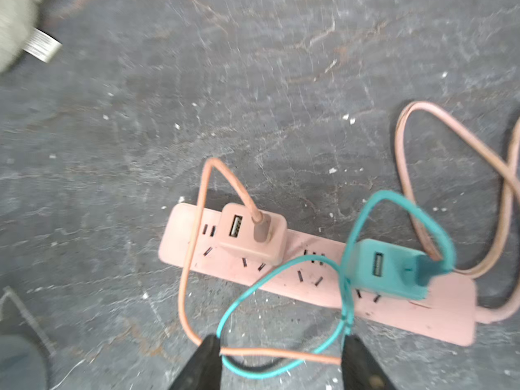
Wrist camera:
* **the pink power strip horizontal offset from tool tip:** Right: 107 millimeters.
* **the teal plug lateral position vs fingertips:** Right: 59 millimeters.
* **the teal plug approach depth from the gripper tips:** 59 millimeters.
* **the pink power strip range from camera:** 192 millimeters.
